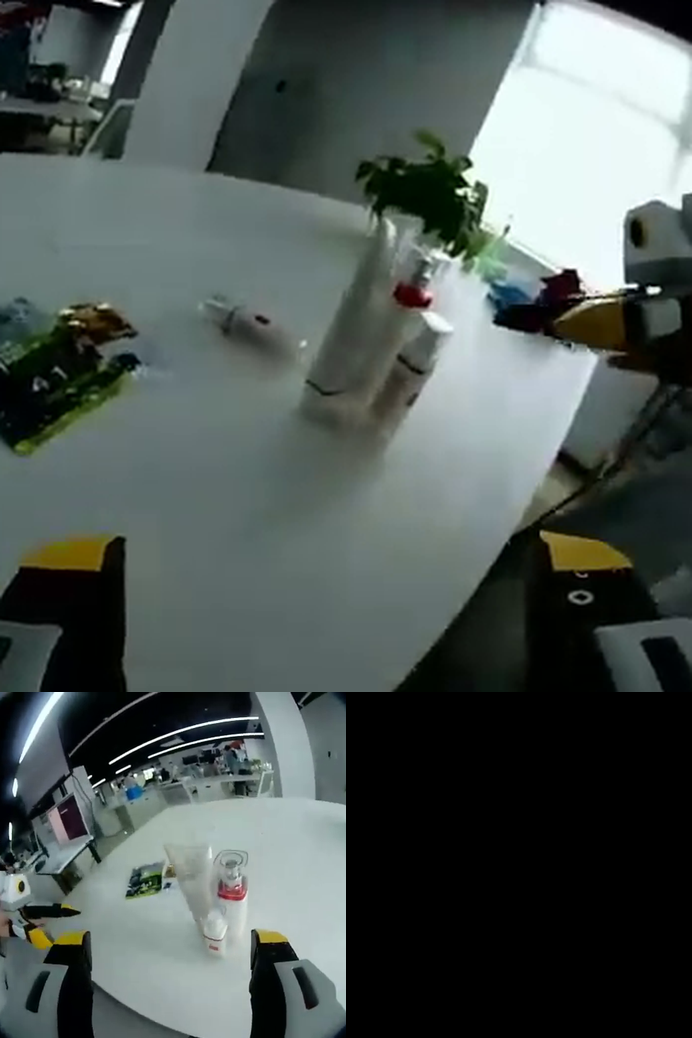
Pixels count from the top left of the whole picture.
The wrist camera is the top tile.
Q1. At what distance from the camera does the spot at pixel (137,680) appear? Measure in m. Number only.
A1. 0.128

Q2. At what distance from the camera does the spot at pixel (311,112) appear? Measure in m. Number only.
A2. 2.949

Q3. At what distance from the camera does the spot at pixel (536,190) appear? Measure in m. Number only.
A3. 2.235

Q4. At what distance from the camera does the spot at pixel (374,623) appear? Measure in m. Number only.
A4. 0.211

